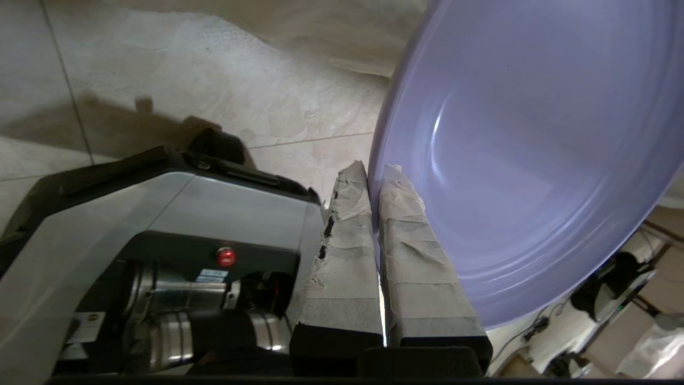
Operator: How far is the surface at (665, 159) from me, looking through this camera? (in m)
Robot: 0.179
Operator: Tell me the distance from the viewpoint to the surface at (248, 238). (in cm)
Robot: 51.3
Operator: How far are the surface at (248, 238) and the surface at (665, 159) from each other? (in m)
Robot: 0.461
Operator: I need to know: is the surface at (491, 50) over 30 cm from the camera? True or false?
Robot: false
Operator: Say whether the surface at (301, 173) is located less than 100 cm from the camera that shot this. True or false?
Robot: true
